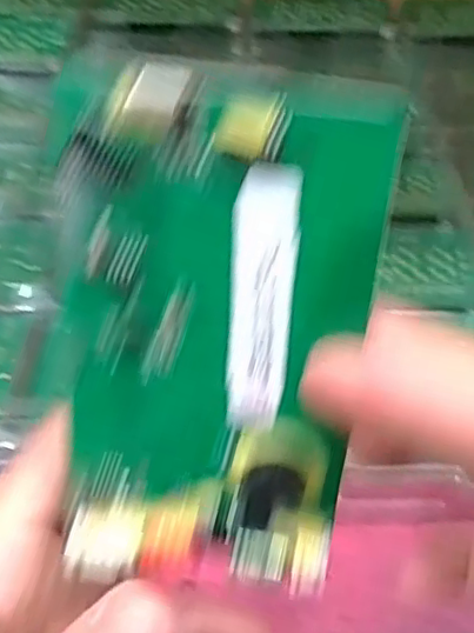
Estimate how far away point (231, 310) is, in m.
0.140
